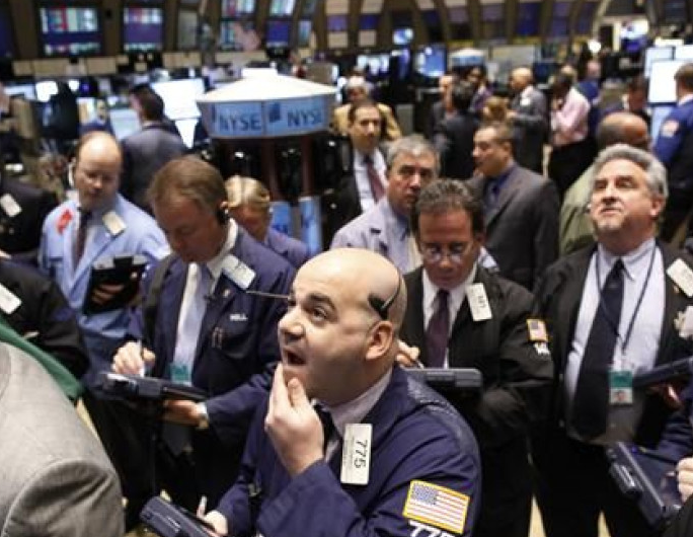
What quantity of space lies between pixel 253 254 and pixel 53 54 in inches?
268

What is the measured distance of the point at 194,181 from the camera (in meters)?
2.35

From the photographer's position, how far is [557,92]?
754cm

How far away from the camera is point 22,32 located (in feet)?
25.8

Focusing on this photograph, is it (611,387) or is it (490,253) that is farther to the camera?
(490,253)

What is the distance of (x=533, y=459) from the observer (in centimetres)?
277

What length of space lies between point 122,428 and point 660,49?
376 inches

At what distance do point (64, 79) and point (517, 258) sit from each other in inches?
246

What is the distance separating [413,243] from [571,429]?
41.5 inches

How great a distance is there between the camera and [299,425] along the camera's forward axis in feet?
4.55

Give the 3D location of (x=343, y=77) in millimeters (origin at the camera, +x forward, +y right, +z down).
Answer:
(15416, -49, -3689)

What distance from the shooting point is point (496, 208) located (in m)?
3.82

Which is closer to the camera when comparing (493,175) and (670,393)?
(670,393)

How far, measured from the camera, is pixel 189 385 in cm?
242

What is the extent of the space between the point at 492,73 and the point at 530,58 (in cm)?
331

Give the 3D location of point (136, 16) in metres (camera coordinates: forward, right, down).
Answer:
(9.44, -2.49, -2.98)

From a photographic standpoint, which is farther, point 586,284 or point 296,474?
point 586,284

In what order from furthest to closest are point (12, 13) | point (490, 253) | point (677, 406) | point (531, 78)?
point (531, 78) → point (12, 13) → point (490, 253) → point (677, 406)

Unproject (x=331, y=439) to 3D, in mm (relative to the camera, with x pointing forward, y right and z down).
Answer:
(1531, -28, 327)

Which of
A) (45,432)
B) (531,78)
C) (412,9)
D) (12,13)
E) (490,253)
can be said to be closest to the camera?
(45,432)

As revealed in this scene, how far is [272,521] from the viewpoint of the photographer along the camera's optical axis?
1383 mm

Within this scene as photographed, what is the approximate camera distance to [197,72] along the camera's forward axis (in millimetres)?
10730

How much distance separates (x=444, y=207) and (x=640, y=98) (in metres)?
6.49
